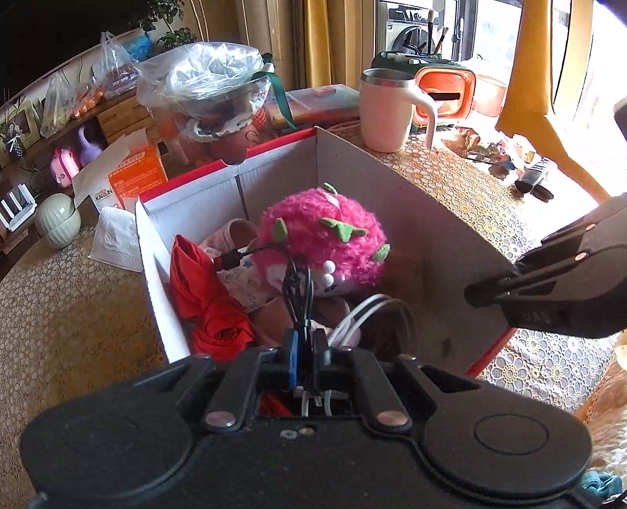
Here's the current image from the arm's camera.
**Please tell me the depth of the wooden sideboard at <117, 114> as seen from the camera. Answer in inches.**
~41.4 in.

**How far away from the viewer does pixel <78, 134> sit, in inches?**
~39.7 in.

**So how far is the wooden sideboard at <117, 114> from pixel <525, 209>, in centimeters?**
~158.3 cm.

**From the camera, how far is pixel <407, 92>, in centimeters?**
~35.4 cm.

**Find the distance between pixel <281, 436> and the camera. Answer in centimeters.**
~5.5 cm.

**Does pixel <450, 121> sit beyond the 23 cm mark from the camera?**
Yes.

